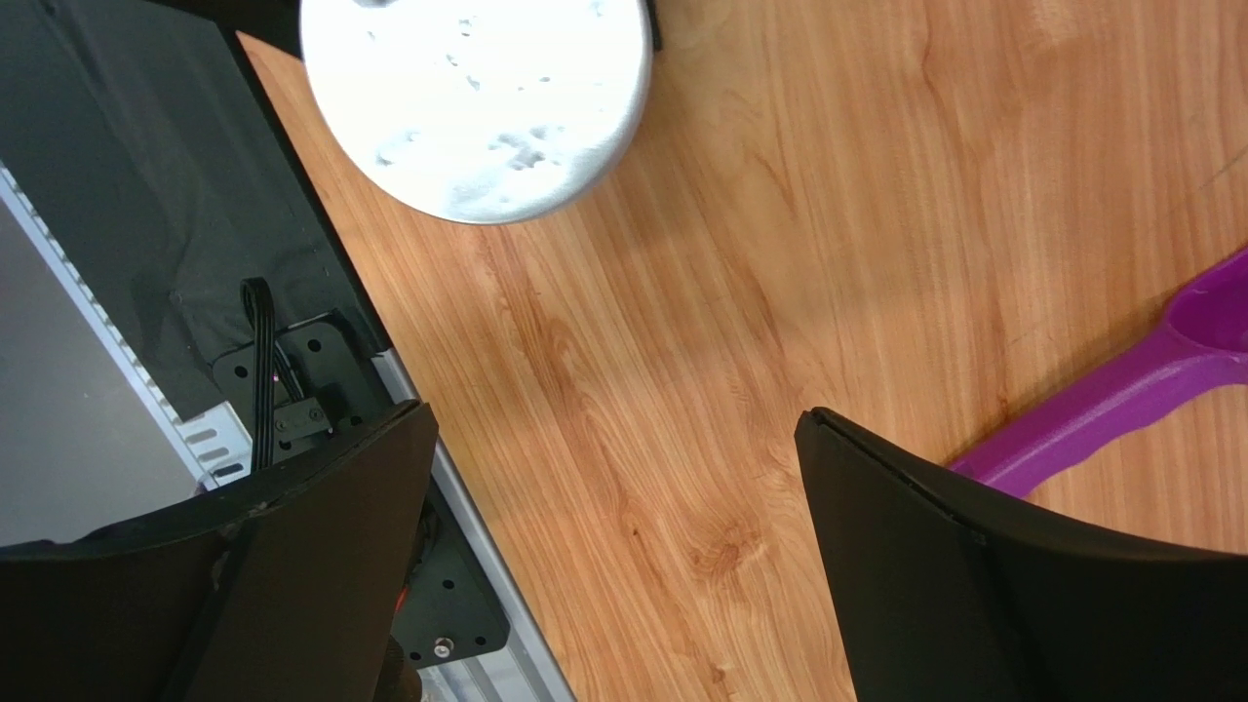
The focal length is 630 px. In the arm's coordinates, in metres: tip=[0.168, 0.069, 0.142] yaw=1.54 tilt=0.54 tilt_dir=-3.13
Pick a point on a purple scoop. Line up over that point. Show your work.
Purple scoop: at (1189, 359)
Where the gripper would land: (624, 285)
Gap right in the picture ~ 0.219 m
Gap up in the picture ~ -0.019 m
Picture right, in the arm's axes = (cos(yaw), sin(yaw)) = (cos(1.54), sin(1.54)) = (0.031, 1.000)
Picture up, in the arm's axes = (-sin(yaw), cos(yaw)) = (-1.000, 0.031)
Move = gap right * picture right + gap up * picture up = 0.219 * (0.031, 1.000) + (-0.019) * (-1.000, 0.031) = (0.026, 0.218) m
Goal = tip + move = (0.168, 0.069) + (0.026, 0.218) = (0.194, 0.287) m
Distance to move = sqrt(0.026**2 + 0.218**2) = 0.220 m
Lined up before the move (within 0.02 m)? 0.220 >= 0.02, so no
